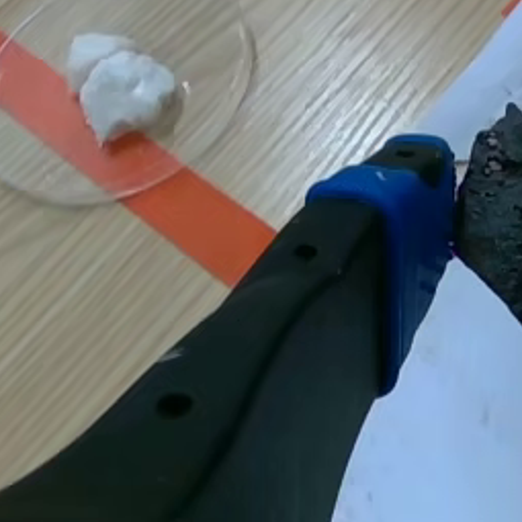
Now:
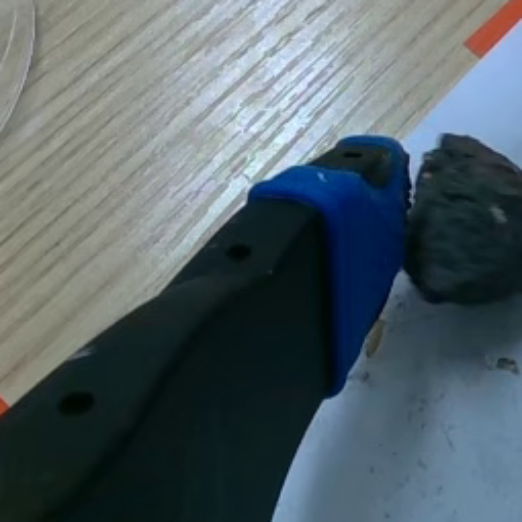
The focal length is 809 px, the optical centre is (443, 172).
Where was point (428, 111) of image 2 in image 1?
[485, 52]
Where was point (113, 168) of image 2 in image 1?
[309, 106]
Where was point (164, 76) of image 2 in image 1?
[329, 54]
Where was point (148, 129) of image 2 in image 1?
[325, 83]
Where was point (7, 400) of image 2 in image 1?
[273, 225]
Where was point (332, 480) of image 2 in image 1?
hidden
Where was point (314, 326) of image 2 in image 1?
on the gripper
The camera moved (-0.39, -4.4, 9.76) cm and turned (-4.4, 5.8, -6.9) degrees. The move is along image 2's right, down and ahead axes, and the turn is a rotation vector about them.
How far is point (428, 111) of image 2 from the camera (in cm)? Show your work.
Match in image 1: (485, 52)
Lens distortion: small
Corrected for the turn = (485, 52) rotated by (4.4, -5.8, 6.9) degrees = (421, -11)
Shift in y = -11 - 111 = -122 px
Pixels from centre = -11 - 172 = -183 px
Depth = (focal length × move down - pixels from centre × move ahead) / shift = (809 × (-4.4) - (-183) × 9.76) / (-122) = (-3559.6 - (-1786.08)) / (-122) = -1773.52 / (-122) = 14.5 cm
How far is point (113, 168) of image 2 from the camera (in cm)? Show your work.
Match in image 1: (309, 106)
Lens distortion: small
Corrected for the turn = (309, 106) rotated by (4.4, -5.8, 6.9) degrees = (235, 20)
Shift in y = 20 - 168 = -148 px
Pixels from centre = 20 - 172 = -152 px
Depth = (focal length × move down - pixels from centre × move ahead) / shift = (809 × (-4.4) - (-152) × 9.76) / (-148) = (-3559.6 - (-1483.52)) / (-148) = -2076.08 / (-148) = 14.0 cm
